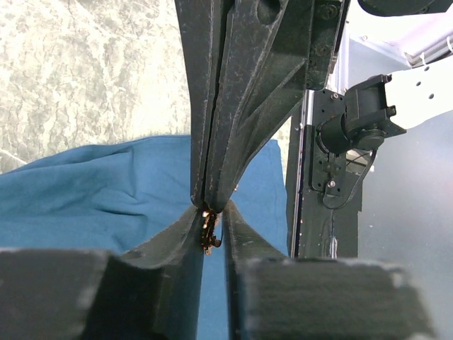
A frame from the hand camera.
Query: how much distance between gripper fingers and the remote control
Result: There isn't a remote control in this view.
